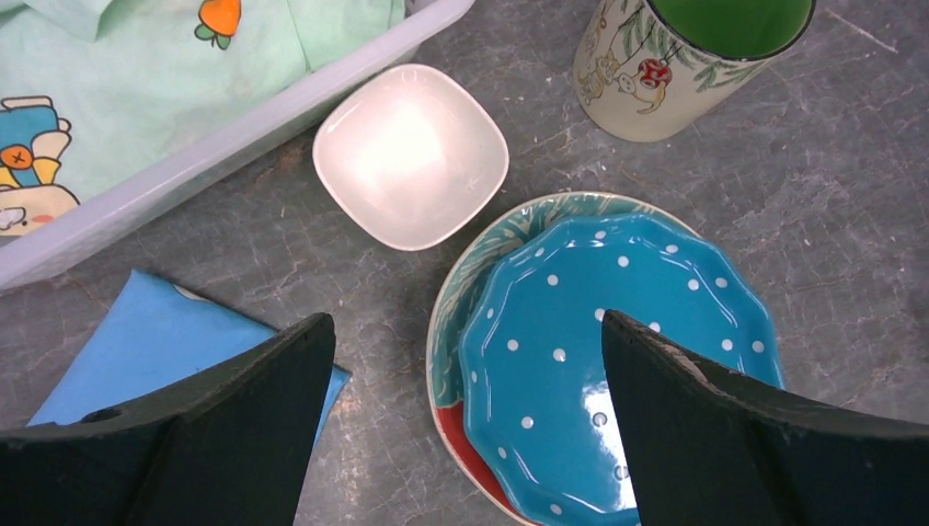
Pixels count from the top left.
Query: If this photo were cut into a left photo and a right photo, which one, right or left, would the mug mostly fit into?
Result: right
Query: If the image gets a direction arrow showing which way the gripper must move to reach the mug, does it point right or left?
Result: right
